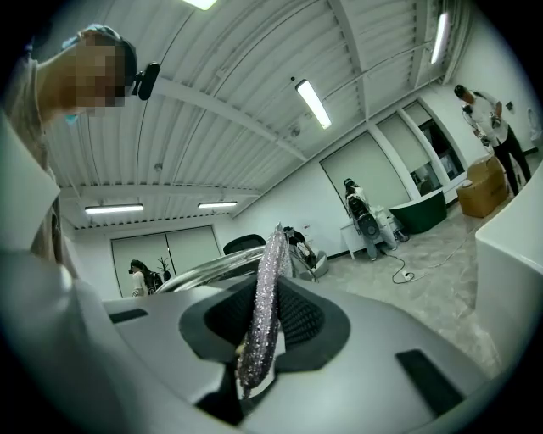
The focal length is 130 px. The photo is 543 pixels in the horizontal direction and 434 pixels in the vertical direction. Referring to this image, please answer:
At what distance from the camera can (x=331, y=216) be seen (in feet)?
10.586

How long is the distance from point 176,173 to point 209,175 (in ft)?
2.390

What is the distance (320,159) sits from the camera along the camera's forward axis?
3330mm

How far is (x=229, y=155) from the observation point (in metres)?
2.377

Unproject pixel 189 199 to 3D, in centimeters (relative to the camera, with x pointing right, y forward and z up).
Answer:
(-222.0, 319.8, 41.6)

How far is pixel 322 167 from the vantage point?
333.0 cm

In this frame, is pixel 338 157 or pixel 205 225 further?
pixel 205 225

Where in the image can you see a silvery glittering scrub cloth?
[261, 301]

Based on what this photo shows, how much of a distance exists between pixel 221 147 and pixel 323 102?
207.4 cm

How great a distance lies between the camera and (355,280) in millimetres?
1631

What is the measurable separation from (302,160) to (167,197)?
12.085ft

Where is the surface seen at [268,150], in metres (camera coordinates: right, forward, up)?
(-0.032, 2.710, 1.448)

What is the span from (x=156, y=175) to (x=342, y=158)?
430.1 centimetres

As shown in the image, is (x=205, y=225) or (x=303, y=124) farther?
(x=205, y=225)

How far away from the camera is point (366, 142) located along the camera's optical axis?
2.574 meters

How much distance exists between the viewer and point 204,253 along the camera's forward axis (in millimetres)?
4253

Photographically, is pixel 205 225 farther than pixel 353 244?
Yes

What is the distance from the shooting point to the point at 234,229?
17.252 ft
